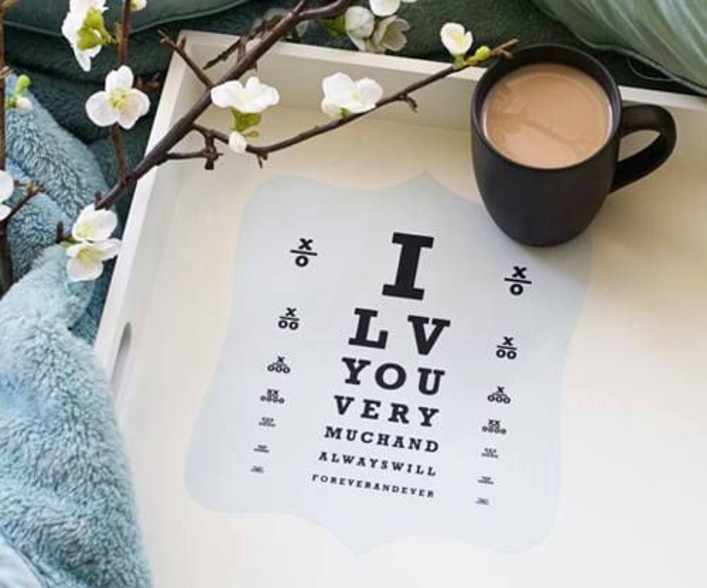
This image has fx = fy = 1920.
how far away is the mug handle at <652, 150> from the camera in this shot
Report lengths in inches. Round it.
46 in
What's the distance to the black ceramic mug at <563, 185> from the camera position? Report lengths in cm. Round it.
113 cm
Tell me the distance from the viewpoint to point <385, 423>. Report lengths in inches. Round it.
45 in
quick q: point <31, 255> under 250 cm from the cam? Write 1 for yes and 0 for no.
1
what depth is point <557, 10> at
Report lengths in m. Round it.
1.22 m
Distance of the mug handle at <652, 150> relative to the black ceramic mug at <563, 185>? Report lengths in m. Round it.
0.07 m
